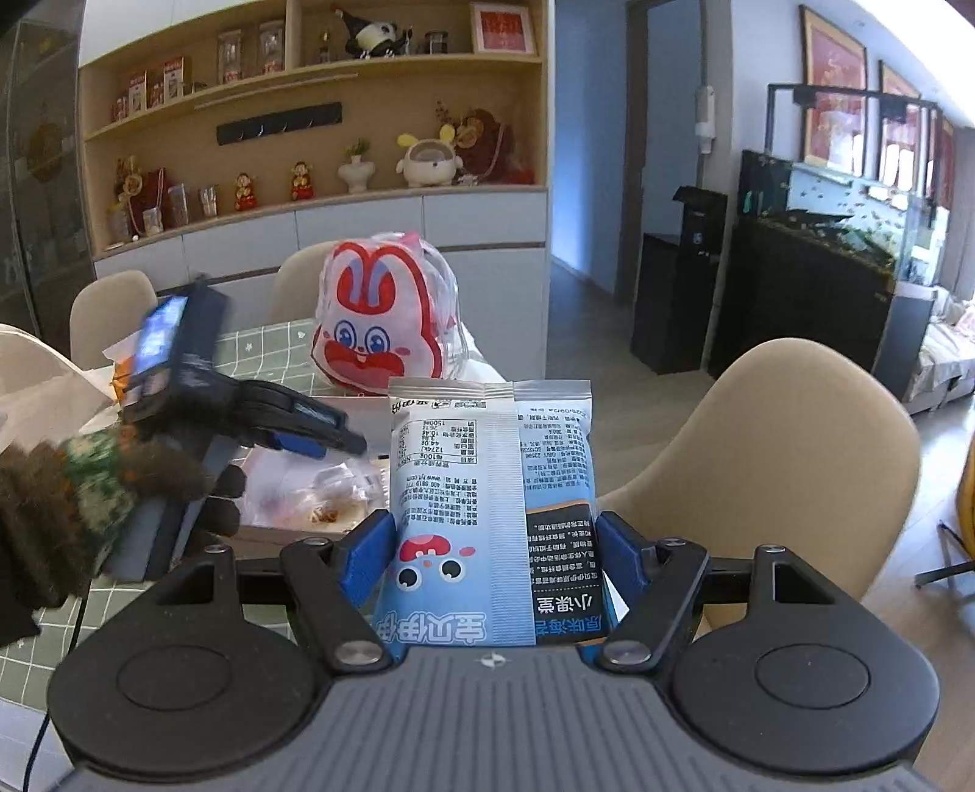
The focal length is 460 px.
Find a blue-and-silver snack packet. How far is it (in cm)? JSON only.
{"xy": [492, 496], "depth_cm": 13.7}
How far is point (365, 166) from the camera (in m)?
1.444
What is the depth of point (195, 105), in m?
1.119
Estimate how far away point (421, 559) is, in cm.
12.2
